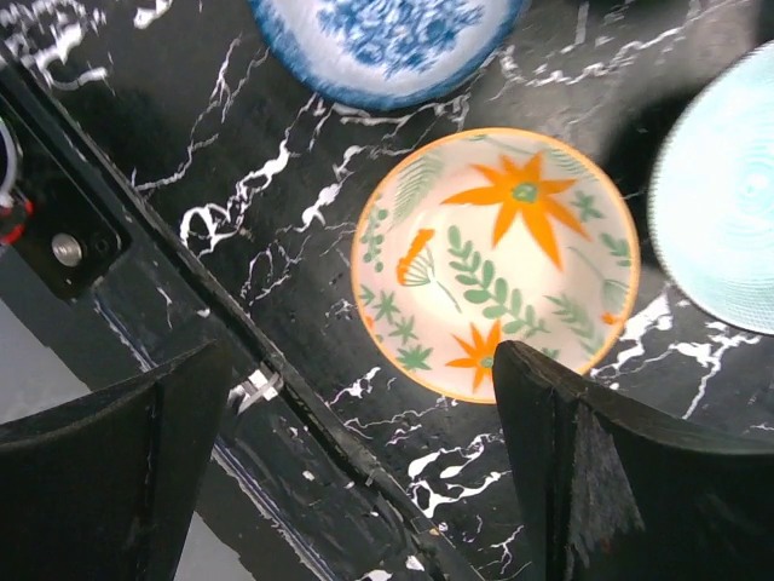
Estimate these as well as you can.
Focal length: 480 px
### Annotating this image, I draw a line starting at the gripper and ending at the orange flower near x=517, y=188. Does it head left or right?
right

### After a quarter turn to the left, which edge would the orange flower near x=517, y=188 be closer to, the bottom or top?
top

